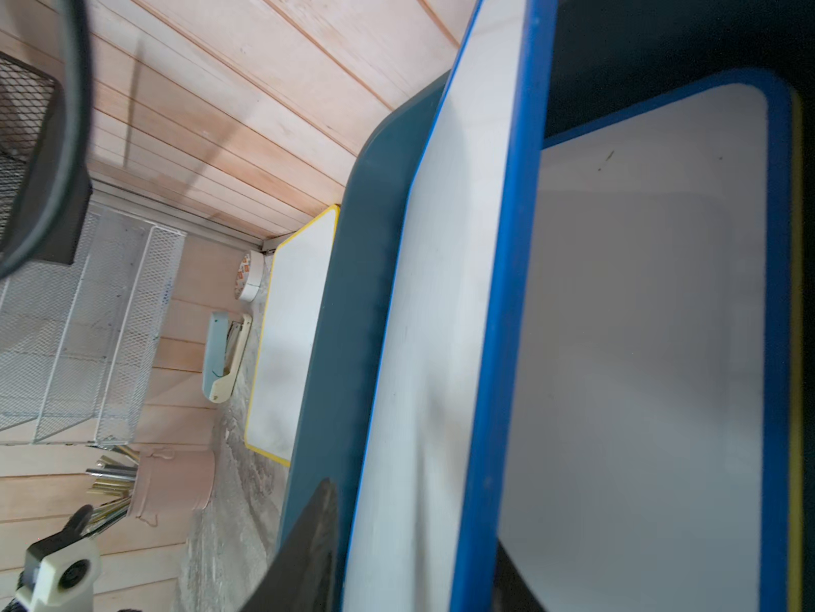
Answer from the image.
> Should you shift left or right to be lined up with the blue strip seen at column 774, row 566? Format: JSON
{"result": "right"}
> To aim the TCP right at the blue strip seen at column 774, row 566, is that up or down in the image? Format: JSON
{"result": "down"}
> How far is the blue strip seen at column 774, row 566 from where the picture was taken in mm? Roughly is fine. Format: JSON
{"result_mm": 109}
